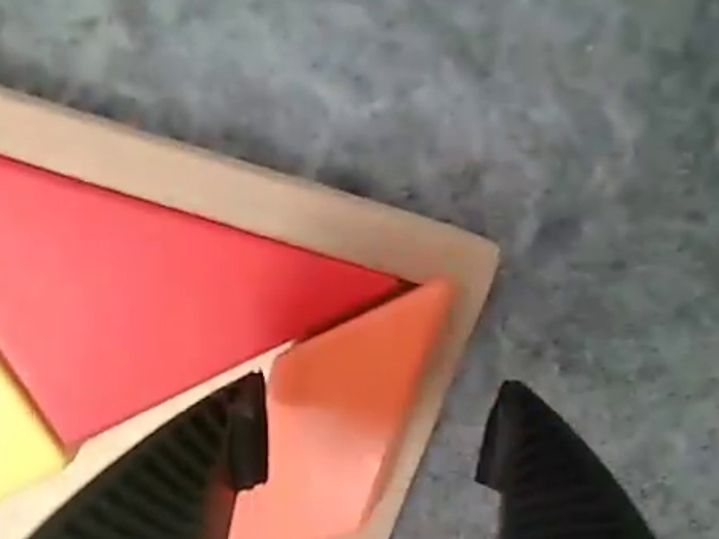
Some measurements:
Q: How far away does the square wooden tray near (x=204, y=187) sit from the point where this was shot? Answer in cm. A rough figure will do.
A: 12
Q: what depth is the point at (x=617, y=369) at
Answer in cm. A rough figure will do.
A: 14
Q: Distance, the point at (x=128, y=533) to the square wooden tray near (x=204, y=187)? Answer in cm. A rough figure will do.
A: 6
Q: What's the depth of the red triangle near (x=123, y=286) in this frame? Answer in cm. A rough figure will do.
A: 12
Q: Going by depth from the camera, is the point at (x=128, y=533) the nearer one relative to the point at (x=136, y=239)?
A: yes
